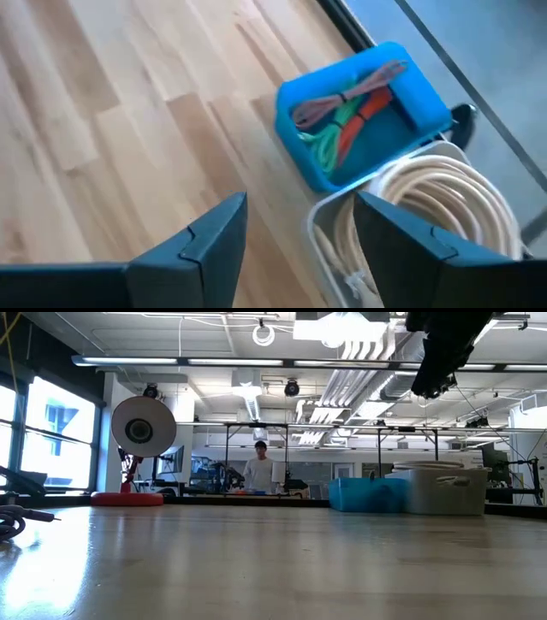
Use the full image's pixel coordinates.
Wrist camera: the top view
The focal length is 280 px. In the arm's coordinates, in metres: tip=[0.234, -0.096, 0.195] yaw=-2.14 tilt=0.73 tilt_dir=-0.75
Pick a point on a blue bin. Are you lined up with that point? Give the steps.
Blue bin: pixel (363, 111)
Spot straight below the gripper: (258, 237)
Gap right in the image ~ 0.129 m
Gap up in the image ~ 0.153 m
Image right, in the arm's axes = (cos(yaw), sin(yaw)) = (cos(-2.14), sin(-2.14)) = (-0.539, -0.842)
Image up, in the arm's axes = (-sin(yaw), cos(yaw)) = (0.842, -0.539)
Move = gap right * image right + gap up * image up = 0.129 * (-0.539, -0.842) + 0.153 * (0.842, -0.539) = (0.059, -0.191) m
Goal = tip + move = (0.234, -0.096) + (0.059, -0.191) = (0.293, -0.287) m
Distance to move = sqrt(0.059**2 + (-0.191)**2) = 0.200 m
Lined up (within 0.02 m)? 0.200 >= 0.02, so no
